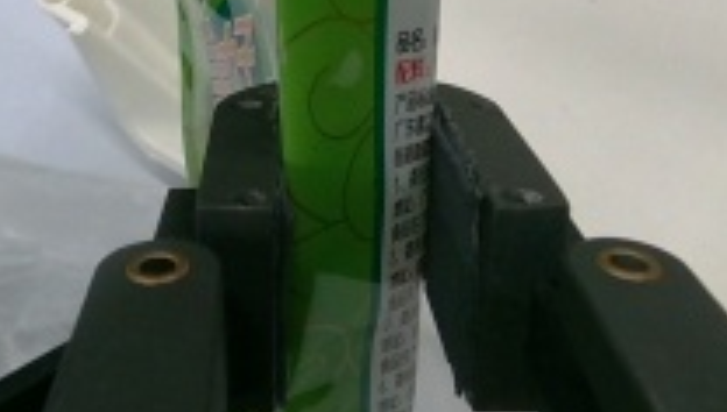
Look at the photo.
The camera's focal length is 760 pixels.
As seen in the photo, which lies farther from the camera: point (57,148) or point (533,361)? point (57,148)
Guess how far point (564,274) is from the lens. (in metres) A rough figure will do. Just the number. 0.08
Estimate depth: point (134,61). (in metres) A rough figure will do. Just the number. 0.29
